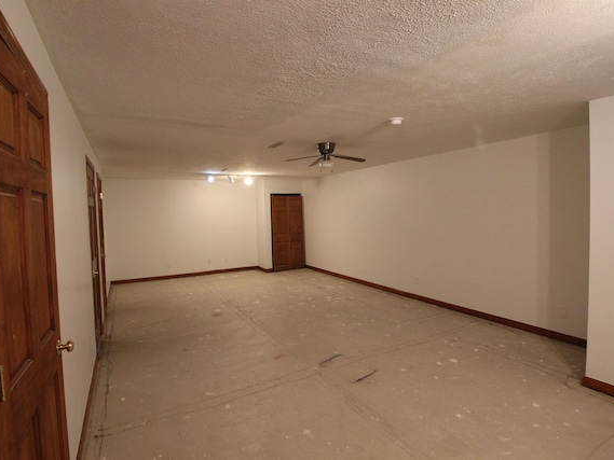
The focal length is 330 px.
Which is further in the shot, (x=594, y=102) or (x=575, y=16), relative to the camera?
(x=594, y=102)

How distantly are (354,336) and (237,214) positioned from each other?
502cm

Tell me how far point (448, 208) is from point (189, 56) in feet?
13.6

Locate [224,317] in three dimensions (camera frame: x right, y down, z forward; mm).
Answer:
(-1169, 1239, 4601)

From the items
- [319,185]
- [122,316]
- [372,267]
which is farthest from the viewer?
[319,185]

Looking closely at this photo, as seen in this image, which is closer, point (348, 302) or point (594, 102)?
point (594, 102)

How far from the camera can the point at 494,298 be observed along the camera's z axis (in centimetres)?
427

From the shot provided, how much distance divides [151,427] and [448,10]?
9.76 feet

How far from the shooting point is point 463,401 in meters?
2.55

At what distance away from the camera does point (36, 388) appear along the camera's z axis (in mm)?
1093

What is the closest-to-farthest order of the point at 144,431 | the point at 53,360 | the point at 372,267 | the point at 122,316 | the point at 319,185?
1. the point at 53,360
2. the point at 144,431
3. the point at 122,316
4. the point at 372,267
5. the point at 319,185

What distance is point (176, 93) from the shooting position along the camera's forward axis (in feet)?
7.11

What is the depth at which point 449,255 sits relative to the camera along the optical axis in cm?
482

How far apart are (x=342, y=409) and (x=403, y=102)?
2.36m

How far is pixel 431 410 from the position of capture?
2.43 meters

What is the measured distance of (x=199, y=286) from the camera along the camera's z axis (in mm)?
6540

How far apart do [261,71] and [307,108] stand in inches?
28.1

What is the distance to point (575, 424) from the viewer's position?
2265 millimetres

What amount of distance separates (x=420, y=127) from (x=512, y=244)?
78.0 inches

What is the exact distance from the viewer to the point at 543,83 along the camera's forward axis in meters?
2.21

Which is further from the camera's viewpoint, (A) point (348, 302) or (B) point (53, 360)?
(A) point (348, 302)

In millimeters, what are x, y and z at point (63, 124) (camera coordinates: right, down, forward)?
(-1513, -656, 1980)

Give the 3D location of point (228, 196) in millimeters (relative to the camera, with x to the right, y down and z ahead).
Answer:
(-1922, -814, 7877)
